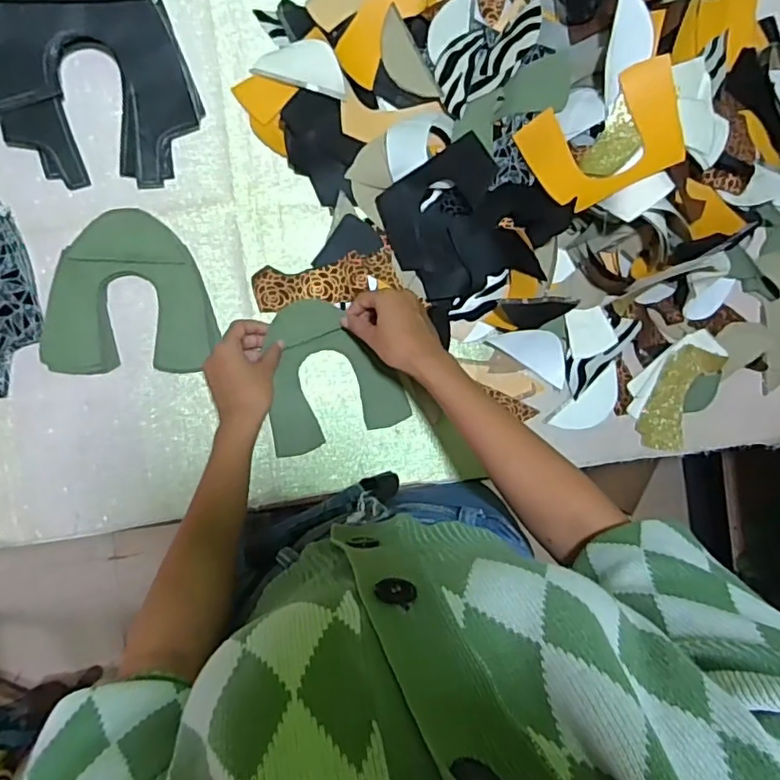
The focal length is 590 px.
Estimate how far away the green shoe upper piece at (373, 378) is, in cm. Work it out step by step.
Endpoints: (306, 299), (306, 453)
True span: about 16.9 cm
Span in pixels = 453 - 299 = 154 px
Distance = focal length * true span / span in pixels = 590 * 16.9 / 154 = 64.7 cm
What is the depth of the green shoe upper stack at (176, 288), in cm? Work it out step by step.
Endpoints: (41, 334), (220, 334)
True span: about 18.7 cm
Span in pixels = 220 - 41 = 179 px
Distance = focal length * true span / span in pixels = 590 * 18.7 / 179 = 61.6 cm
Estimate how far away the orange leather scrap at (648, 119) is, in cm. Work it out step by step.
Endpoints: (525, 161), (675, 87)
True span: about 17.3 cm
Span in pixels = sqrt((675 - 525)^2 + (161 - 87)^2) = 167 px
Distance = focal length * true span / span in pixels = 590 * 17.3 / 167 = 61.1 cm
